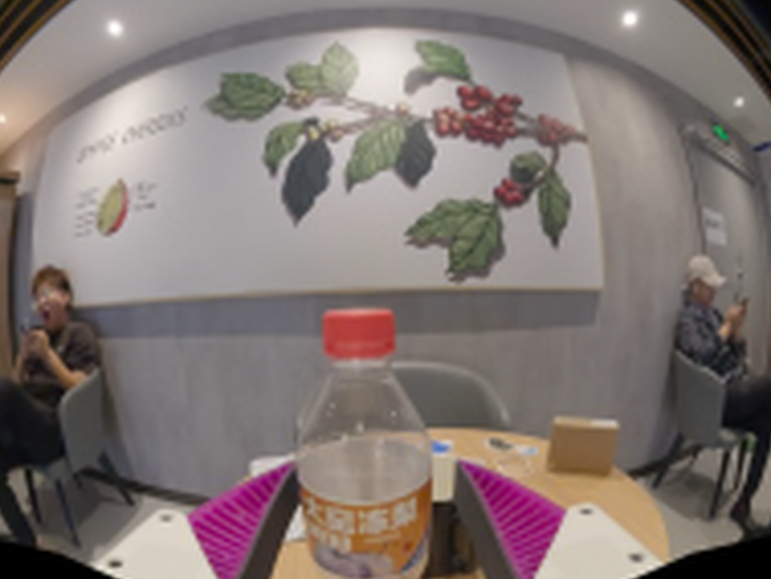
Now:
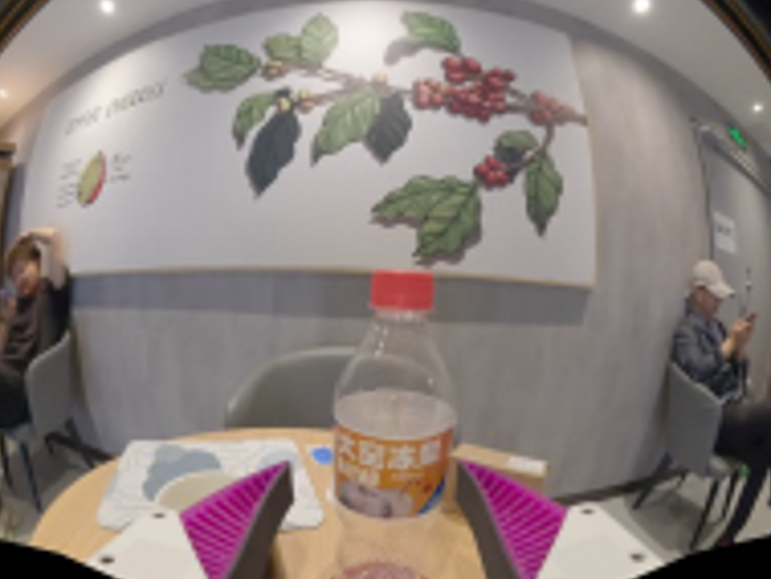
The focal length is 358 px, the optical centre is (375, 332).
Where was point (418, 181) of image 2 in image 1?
[445, 205]
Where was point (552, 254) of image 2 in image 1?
[566, 263]
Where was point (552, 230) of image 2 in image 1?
[564, 241]
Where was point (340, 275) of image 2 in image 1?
[379, 294]
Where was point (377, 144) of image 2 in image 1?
[405, 171]
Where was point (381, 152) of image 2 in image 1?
[410, 178]
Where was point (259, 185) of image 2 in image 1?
[296, 213]
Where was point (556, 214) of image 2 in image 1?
[567, 226]
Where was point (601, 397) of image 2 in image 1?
[616, 388]
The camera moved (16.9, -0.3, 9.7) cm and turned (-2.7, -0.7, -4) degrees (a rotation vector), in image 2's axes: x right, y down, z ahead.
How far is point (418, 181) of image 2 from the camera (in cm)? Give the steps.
Match in image 1: (445, 205)
Lens distortion: too large to triangulate
Estimated depth: about 115.3 cm
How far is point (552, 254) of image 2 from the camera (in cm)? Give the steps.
Match in image 1: (566, 263)
Lens distortion: too large to triangulate
Estimated depth: about 118.5 cm
